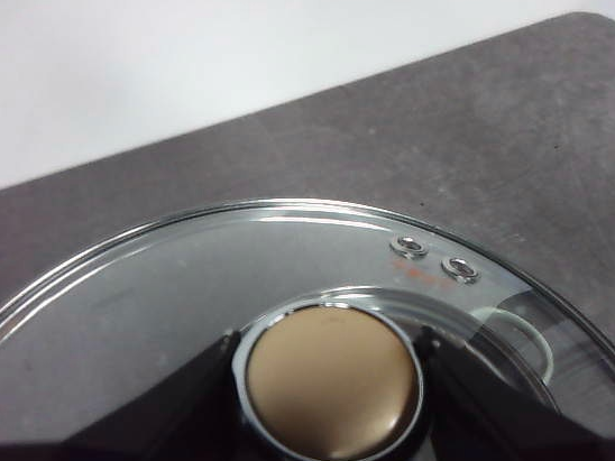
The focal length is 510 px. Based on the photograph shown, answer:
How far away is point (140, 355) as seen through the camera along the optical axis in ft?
0.559

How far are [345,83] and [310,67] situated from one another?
2.98 inches

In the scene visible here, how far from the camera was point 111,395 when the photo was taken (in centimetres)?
16.2

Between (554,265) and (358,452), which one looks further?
(554,265)

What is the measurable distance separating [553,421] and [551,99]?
2.570 ft

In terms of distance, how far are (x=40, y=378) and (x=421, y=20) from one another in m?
0.773

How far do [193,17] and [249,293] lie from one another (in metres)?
0.533

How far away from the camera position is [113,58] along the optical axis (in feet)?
2.018

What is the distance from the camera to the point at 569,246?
56.5cm

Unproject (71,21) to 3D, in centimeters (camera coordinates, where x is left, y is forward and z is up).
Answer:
(25.4, 56.9, 22.5)

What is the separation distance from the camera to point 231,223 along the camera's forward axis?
0.666 feet

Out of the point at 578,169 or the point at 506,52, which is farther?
the point at 506,52

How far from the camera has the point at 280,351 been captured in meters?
0.106

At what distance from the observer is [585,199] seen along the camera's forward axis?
614mm

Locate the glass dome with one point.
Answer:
(187, 298)

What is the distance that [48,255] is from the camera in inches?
23.07

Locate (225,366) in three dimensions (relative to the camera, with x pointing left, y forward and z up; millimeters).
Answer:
(18, 109, -29)

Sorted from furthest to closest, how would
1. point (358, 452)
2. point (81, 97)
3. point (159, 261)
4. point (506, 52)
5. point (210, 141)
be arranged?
point (506, 52) → point (210, 141) → point (81, 97) → point (159, 261) → point (358, 452)
